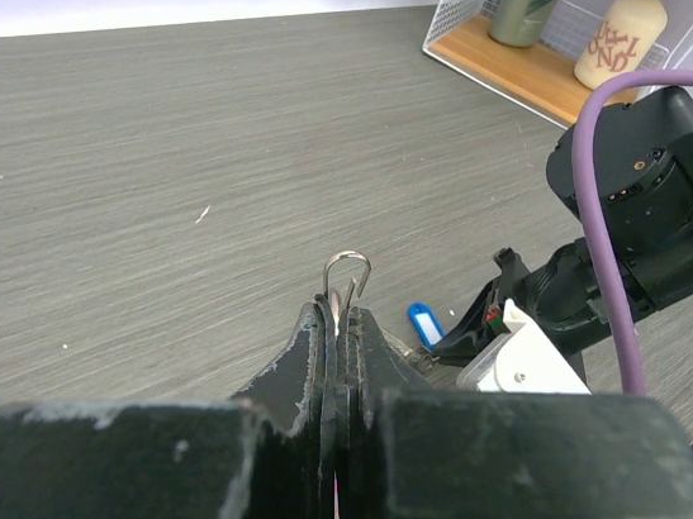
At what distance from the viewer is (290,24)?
27.38 inches

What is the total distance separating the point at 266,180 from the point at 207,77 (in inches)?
7.01

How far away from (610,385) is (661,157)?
279 mm

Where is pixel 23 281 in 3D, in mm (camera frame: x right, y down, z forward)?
(-244, 17, 374)

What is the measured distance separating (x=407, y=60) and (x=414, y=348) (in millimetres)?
461

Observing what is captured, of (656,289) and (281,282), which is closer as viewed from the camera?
(656,289)

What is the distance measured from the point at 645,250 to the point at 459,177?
0.33 meters

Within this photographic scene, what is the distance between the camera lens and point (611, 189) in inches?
8.58

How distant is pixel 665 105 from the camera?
8.42 inches

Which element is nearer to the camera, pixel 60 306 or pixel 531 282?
pixel 531 282

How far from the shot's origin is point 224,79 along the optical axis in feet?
1.91

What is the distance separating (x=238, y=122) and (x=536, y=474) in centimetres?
54.8

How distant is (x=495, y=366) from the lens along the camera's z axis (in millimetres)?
234

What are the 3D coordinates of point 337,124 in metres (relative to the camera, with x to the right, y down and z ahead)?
(-0.010, -0.155, 0.572)

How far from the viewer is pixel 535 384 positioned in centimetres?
22.7

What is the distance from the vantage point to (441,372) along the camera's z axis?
0.40 m

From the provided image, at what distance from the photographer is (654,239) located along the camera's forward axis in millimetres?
239

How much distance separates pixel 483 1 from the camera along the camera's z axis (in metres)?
0.82

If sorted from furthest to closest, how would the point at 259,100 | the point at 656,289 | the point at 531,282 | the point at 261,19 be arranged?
1. the point at 261,19
2. the point at 259,100
3. the point at 531,282
4. the point at 656,289

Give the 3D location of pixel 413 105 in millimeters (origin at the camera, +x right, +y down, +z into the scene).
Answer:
(85, -196, 630)

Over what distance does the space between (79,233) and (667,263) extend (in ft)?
1.37

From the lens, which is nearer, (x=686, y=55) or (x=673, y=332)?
(x=673, y=332)

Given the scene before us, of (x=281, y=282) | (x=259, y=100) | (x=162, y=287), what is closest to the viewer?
(x=162, y=287)
